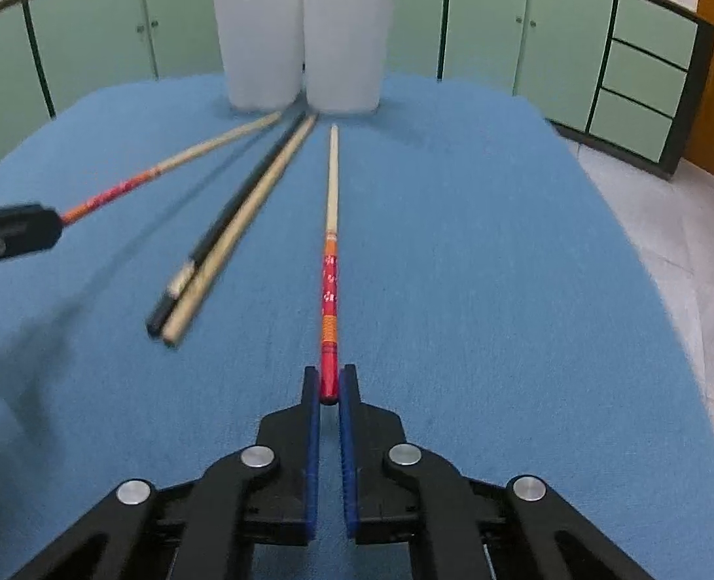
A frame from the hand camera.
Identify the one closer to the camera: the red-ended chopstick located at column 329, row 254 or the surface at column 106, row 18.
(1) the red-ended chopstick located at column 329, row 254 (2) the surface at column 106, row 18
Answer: (1) the red-ended chopstick located at column 329, row 254
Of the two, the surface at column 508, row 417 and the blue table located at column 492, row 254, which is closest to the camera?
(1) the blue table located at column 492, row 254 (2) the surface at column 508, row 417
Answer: (2) the surface at column 508, row 417
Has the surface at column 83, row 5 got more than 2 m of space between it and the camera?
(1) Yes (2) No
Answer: (2) No
